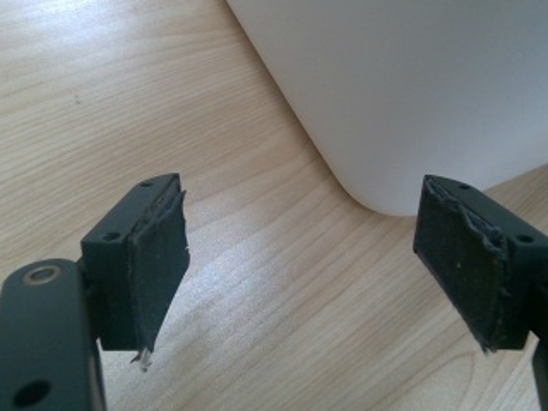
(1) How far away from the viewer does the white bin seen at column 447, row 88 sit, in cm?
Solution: It's 11.5 centimetres away.
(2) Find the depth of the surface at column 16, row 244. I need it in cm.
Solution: The depth is 15.1 centimetres.
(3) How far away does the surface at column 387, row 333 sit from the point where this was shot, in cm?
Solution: I'd say 16.0 centimetres.
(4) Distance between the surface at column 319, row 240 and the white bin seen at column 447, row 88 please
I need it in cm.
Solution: They're about 8.7 centimetres apart.
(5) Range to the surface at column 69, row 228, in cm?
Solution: It's about 15.8 centimetres away.
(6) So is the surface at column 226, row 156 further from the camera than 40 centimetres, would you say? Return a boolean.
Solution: False
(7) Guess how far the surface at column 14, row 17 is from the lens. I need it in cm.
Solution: 20.8 centimetres.
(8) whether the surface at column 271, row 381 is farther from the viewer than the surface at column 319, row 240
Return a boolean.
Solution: False
